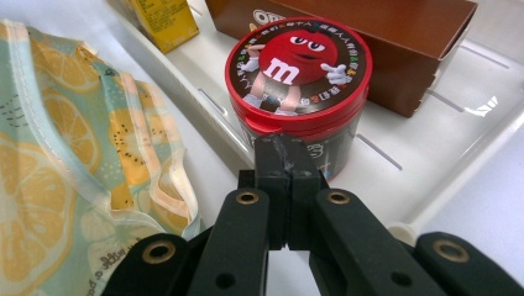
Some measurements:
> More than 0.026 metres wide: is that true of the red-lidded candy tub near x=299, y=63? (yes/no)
yes
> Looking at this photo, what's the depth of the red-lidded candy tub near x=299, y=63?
approximately 0.114 metres
